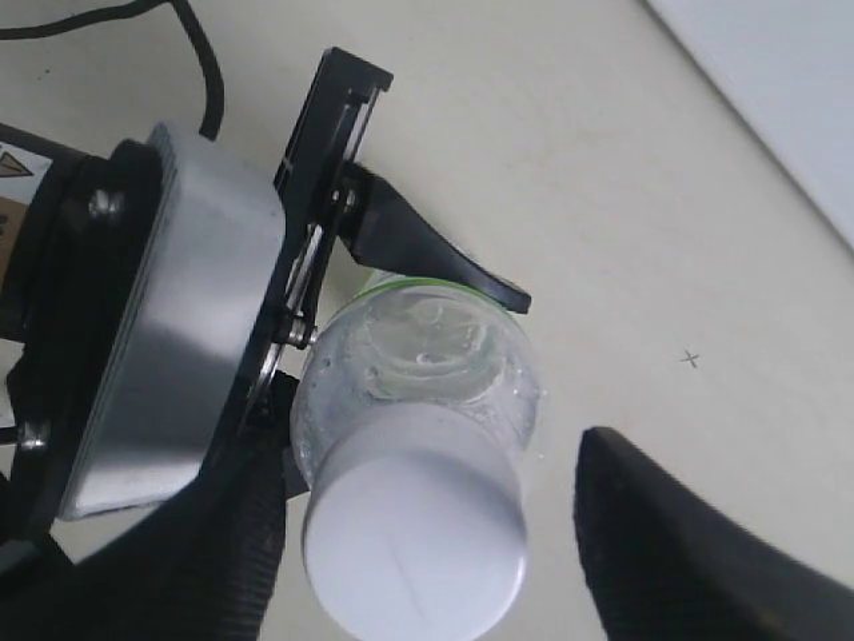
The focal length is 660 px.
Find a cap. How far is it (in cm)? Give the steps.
Position in the image: (416, 534)
Opposite edges: (306, 522), (523, 522)
Span in the image = 523 − 306 = 217 px
Physical span ≈ 3.7 cm
Depth = focal length × physical span / span in the image = 660 × 3.7 / 217 = 11.3 cm
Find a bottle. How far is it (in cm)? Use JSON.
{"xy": [419, 399], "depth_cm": 13.4}
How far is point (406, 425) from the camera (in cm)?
11.8
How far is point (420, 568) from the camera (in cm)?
11.0
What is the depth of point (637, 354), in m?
0.329
